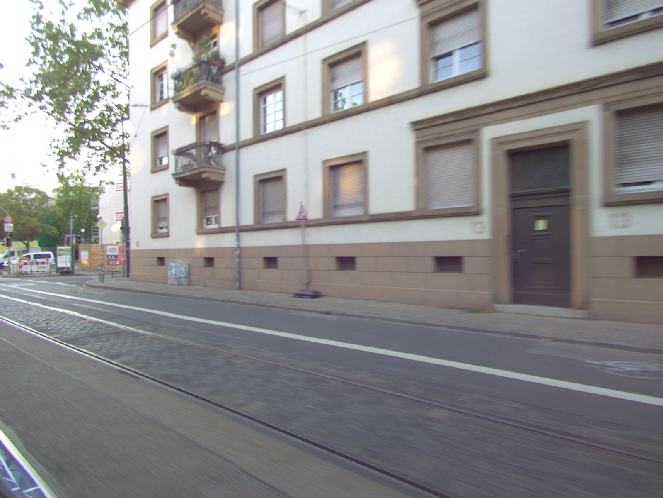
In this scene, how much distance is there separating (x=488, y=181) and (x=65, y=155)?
25160mm

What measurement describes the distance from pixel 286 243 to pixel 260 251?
1416 mm

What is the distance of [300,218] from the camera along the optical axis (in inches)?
512

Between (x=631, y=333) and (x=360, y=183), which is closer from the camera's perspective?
(x=631, y=333)

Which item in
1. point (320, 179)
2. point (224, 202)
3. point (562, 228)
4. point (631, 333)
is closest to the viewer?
point (631, 333)

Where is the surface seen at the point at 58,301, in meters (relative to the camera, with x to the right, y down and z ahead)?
(-9.42, 1.77, 14.12)

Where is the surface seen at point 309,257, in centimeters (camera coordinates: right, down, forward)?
(-72, 26, 1361)

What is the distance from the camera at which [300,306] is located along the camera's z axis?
37.6 ft

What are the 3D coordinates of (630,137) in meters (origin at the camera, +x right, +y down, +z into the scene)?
(5.86, -2.12, 8.20)

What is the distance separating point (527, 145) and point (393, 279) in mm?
4613

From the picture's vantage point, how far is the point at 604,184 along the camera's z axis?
27.3 ft

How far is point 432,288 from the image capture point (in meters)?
10.8

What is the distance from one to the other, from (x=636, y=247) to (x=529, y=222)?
208 cm

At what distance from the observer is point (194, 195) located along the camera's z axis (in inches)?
717

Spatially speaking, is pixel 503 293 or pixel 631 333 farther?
pixel 503 293

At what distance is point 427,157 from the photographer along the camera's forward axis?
1107 cm

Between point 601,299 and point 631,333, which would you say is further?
point 601,299

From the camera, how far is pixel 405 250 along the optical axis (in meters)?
11.3

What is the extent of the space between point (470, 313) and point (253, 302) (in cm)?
632

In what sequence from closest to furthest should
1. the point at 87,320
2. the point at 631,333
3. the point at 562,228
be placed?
1. the point at 631,333
2. the point at 562,228
3. the point at 87,320

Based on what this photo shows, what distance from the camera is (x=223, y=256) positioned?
16.8 metres

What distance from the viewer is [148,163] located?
69.4 ft

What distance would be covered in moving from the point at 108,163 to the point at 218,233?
24323mm
